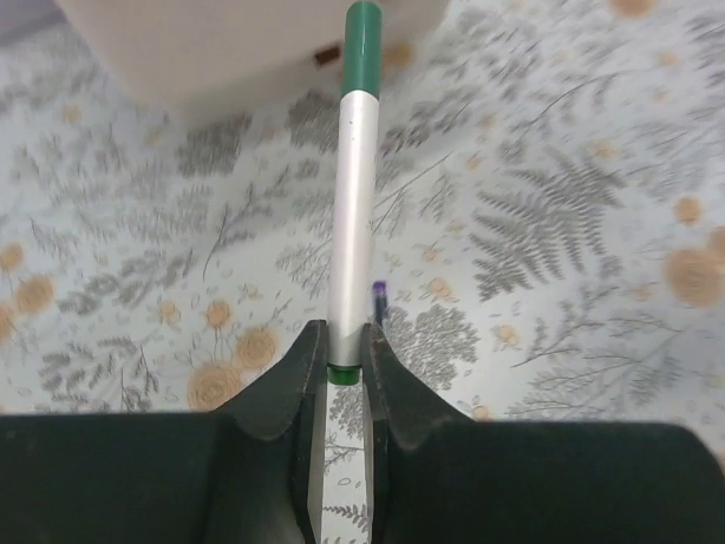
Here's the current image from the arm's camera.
[request] i need the depth for the surface at (x=213, y=23)
[reply] 0.186 metres
[request] What is the true 3D distance from the surface at (x=185, y=479) to the surface at (x=472, y=280)?
[reply] 0.334 metres
[request] Estimate the distance between the camera and the surface at (x=716, y=421).
[reply] 0.325 metres
